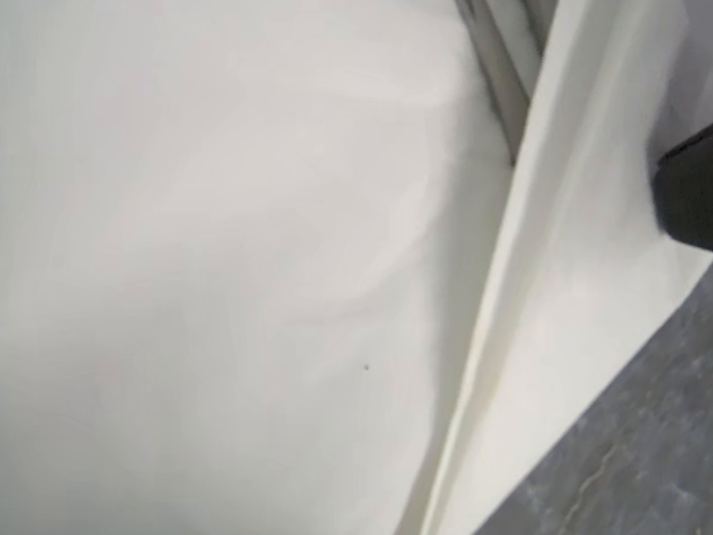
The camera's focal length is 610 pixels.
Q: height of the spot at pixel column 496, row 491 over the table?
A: 0.0 cm
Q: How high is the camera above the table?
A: 8.5 cm
